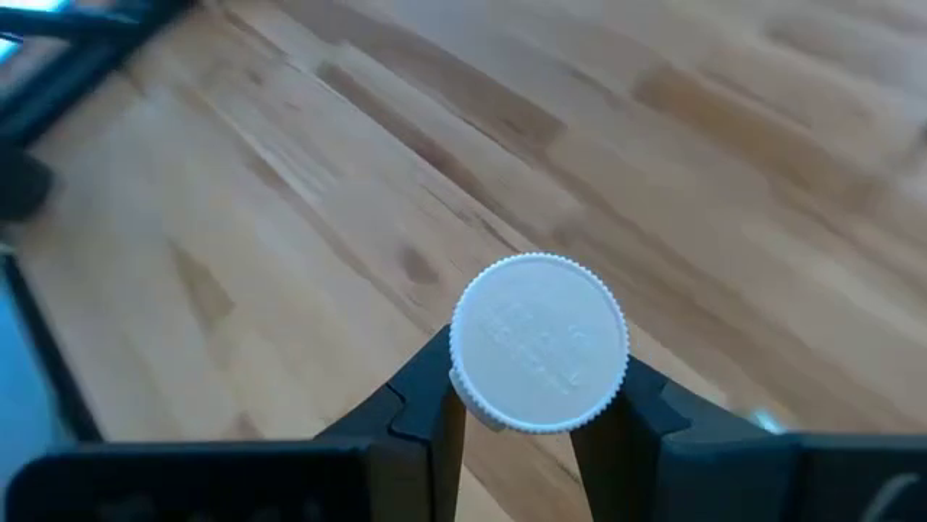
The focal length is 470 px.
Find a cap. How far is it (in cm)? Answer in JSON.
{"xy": [539, 328], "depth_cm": 6.7}
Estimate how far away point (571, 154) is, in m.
0.34
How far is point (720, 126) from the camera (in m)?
0.32
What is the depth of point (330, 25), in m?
0.46
